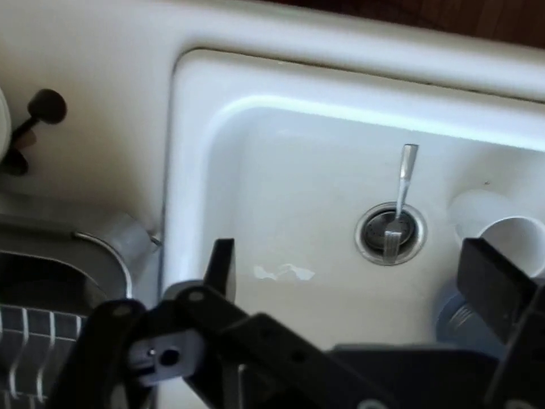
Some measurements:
Q1. Camera distance of the spot at (141, 234)?
A) 41.0 centimeters B) 60.8 centimeters
A1. A

Q2. Depth to the spot at (151, 359), please.
A) 11.1 centimeters B) 6.6 centimeters
A2. A

Q3. From the camera's point of view, which is nearer: the spot at (197, 276) or the spot at (118, 51)?
A) the spot at (197, 276) B) the spot at (118, 51)
A3. B

Q4. please estimate depth for the spot at (338, 326)
A) 145.0 centimeters B) 71.4 centimeters
A4. B

